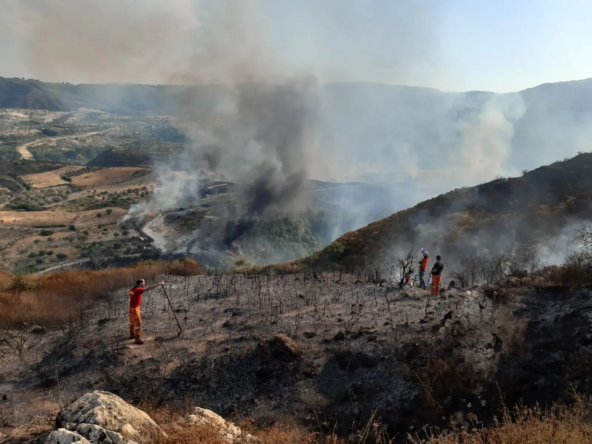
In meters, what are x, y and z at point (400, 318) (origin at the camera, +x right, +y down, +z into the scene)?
(2.72, 2.52, 9.16)

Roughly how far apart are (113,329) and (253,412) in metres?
5.78

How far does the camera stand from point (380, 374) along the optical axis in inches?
278

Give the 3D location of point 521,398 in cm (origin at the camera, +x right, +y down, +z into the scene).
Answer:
(367, 287, 568)

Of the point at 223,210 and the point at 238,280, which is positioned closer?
the point at 238,280

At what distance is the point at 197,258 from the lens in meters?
33.2

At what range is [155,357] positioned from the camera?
8.19 meters

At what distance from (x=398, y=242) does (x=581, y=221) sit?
945 cm

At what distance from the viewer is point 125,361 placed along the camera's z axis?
8086mm

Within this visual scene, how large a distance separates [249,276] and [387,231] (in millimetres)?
12326

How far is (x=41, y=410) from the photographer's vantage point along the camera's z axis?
680cm

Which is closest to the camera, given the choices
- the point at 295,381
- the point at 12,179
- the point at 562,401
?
the point at 562,401

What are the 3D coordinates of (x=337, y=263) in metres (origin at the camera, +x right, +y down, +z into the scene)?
(2.72, 2.68, 22.72)

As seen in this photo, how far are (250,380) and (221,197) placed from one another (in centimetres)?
4971

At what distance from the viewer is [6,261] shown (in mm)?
31453

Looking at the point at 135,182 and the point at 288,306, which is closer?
the point at 288,306

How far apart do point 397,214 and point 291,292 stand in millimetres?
16581

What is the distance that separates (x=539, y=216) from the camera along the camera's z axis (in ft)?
63.4

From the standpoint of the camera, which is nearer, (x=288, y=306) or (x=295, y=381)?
(x=295, y=381)

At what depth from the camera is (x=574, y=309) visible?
23.0ft

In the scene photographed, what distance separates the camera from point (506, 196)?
23.3m

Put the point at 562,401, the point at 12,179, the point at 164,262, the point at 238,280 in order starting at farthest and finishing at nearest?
the point at 12,179 > the point at 164,262 > the point at 238,280 > the point at 562,401

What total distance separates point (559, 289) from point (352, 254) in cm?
1576
